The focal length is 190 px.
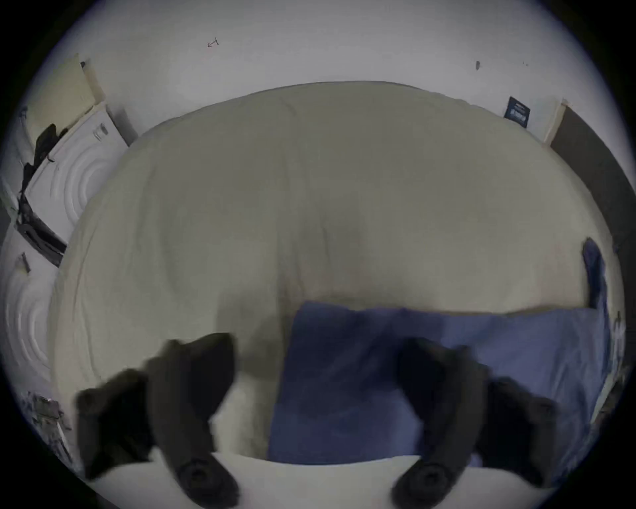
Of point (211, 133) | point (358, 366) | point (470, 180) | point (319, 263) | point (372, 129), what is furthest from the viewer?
point (211, 133)

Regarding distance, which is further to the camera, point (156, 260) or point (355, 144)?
point (355, 144)

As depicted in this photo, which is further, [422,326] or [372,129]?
[372,129]

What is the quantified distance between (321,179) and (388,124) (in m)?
0.173

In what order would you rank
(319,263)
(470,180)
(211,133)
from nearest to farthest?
1. (319,263)
2. (470,180)
3. (211,133)

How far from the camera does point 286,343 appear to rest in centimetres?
10.5

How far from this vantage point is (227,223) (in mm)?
152

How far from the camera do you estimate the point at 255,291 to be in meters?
0.121

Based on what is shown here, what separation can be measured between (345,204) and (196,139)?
13.82 inches

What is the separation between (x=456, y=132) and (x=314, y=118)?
0.826ft

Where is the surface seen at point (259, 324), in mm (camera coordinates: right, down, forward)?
(-37, 44, 110)

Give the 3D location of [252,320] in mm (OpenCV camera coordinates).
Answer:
(-42, 42, 112)

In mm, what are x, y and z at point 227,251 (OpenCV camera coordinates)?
(-72, -3, 138)

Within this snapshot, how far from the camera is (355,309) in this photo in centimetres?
11.0

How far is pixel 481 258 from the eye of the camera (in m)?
0.117

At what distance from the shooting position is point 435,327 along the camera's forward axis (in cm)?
9.9

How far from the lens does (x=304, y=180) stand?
16.8 cm

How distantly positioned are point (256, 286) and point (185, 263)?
2.98 inches

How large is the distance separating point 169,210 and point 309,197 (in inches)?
6.71

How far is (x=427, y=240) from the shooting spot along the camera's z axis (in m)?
0.129

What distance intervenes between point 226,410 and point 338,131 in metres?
0.312

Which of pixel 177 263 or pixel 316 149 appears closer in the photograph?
pixel 177 263

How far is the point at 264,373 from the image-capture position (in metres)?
0.097
